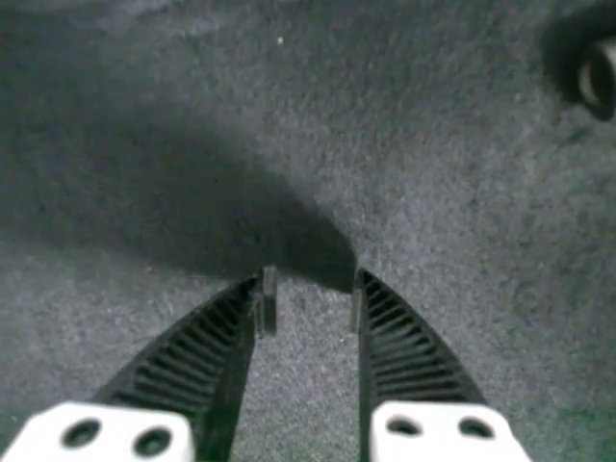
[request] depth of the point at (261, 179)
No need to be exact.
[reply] 12 cm
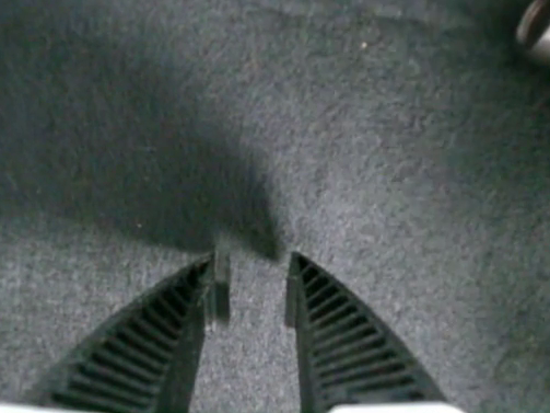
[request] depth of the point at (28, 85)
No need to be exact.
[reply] 13 cm
